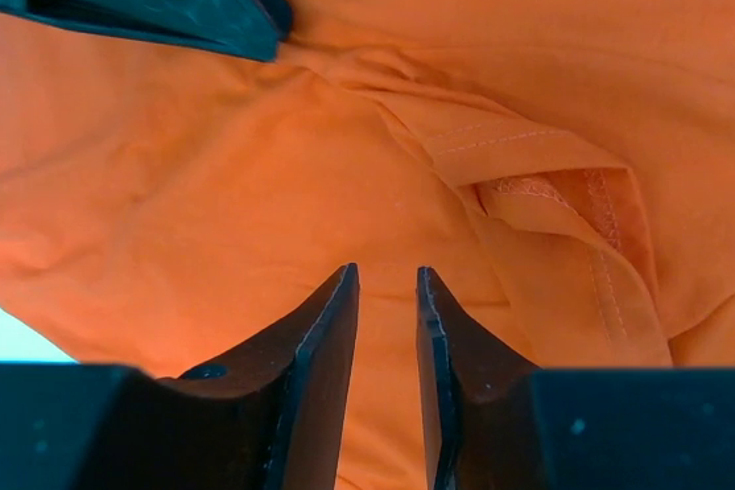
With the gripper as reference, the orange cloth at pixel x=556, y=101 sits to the right.
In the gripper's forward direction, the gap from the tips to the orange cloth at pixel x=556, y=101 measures 2.8in.
